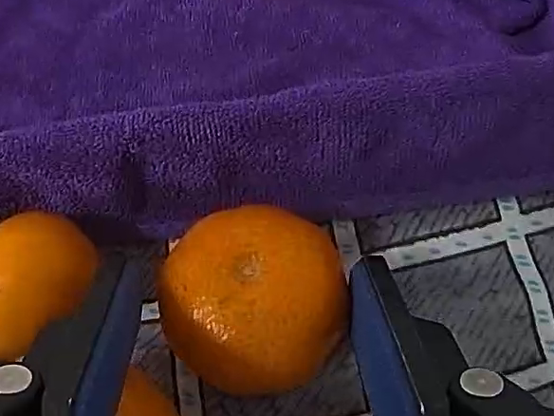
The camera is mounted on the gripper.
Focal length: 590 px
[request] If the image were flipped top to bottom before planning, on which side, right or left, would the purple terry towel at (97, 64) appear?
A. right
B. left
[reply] B
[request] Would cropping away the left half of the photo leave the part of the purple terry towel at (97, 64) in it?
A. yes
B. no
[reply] B
